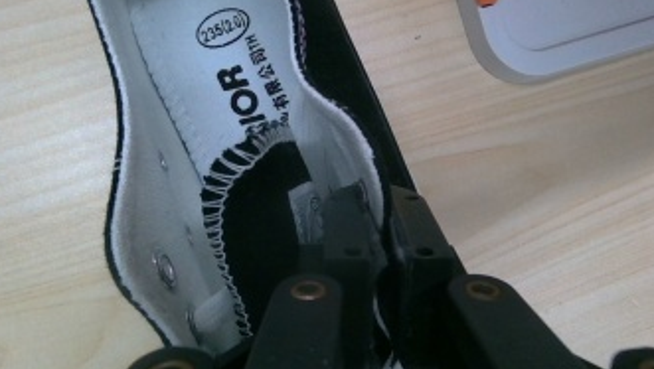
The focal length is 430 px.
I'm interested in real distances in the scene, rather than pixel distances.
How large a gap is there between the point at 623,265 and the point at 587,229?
2.3 centimetres

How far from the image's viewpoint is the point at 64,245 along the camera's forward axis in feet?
0.497

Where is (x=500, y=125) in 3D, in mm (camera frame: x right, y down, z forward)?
(70, -24, 172)

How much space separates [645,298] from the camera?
0.597 feet

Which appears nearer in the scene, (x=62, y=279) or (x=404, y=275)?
(x=404, y=275)

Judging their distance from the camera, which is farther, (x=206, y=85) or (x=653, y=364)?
(x=206, y=85)

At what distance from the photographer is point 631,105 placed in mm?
179

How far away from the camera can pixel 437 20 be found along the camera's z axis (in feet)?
0.547

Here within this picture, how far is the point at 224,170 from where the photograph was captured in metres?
0.150

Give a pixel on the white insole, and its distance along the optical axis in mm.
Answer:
(208, 77), 150 mm

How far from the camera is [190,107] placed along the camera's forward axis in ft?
0.492

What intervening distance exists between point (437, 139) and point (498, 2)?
5.5cm

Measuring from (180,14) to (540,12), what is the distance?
133 mm

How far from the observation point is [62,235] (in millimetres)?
151

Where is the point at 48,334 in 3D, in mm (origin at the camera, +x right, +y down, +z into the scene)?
(-100, 54, 152)

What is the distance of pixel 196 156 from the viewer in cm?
15.1

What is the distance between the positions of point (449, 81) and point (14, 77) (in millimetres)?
156

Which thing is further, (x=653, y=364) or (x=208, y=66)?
(x=208, y=66)
